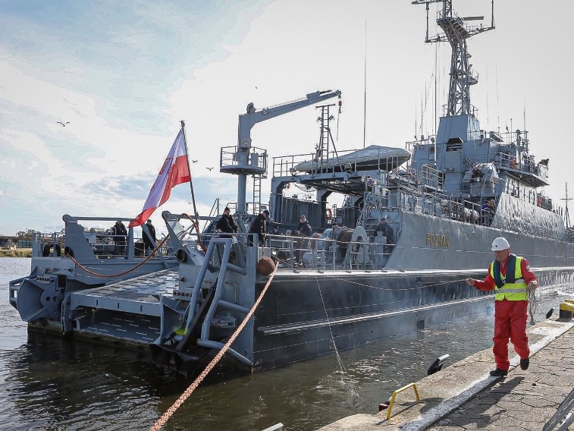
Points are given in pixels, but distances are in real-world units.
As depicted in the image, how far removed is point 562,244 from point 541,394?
24844 millimetres

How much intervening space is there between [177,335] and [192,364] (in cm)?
79

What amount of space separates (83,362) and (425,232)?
8509 millimetres

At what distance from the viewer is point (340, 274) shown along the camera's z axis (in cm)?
1004

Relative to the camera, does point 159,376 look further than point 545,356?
Yes

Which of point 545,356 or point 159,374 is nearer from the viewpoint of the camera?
point 545,356

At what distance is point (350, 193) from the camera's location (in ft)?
54.7

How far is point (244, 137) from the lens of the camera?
50.9 ft

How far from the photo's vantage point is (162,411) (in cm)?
673

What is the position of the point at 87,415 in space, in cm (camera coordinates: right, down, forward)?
(-250, 251, 649)

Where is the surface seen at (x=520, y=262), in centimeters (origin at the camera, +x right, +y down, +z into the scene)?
(273, 55, 601)

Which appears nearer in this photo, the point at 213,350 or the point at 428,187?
the point at 213,350

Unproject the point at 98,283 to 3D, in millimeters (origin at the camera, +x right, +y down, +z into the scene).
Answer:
(-4261, 1532, 11674)

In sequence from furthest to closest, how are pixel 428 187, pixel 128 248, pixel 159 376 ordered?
pixel 428 187 → pixel 128 248 → pixel 159 376

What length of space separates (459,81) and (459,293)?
37.1 ft

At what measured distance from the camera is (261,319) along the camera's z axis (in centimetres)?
836

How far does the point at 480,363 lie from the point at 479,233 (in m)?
10.4

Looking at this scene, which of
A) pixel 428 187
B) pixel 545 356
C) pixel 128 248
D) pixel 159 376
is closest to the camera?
pixel 545 356

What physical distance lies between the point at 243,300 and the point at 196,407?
1.96 m

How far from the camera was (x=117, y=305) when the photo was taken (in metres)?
9.45

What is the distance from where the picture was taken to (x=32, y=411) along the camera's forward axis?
6.61 m

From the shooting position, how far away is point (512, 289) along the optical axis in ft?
19.5

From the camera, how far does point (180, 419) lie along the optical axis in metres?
6.38
